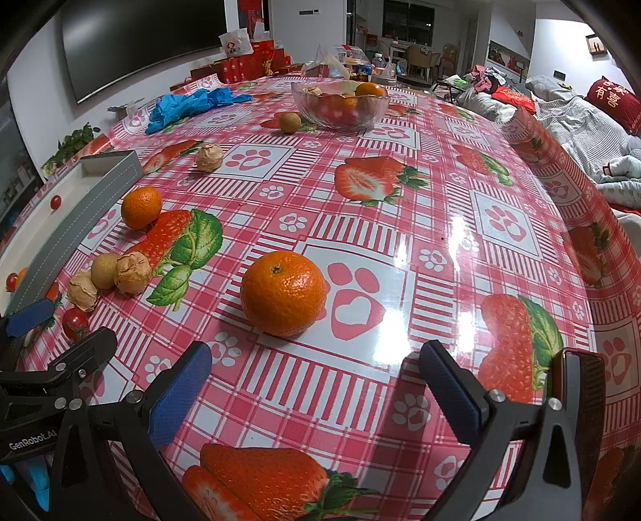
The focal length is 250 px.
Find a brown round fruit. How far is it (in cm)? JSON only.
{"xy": [290, 120], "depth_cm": 24.0}
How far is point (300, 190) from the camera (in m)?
0.187
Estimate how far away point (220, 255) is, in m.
0.149
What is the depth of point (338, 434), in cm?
9.0
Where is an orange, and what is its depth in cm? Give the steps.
Position in the image: (283, 286)
Endpoints: (259, 328), (305, 257)
Span in pixels = √((305 - 259)² + (328 - 257)²) = 85 px
Physical span ≈ 3.6 cm
Depth = focal length · physical span / span in pixels = 250 · 3.6 / 85 = 10.6 cm
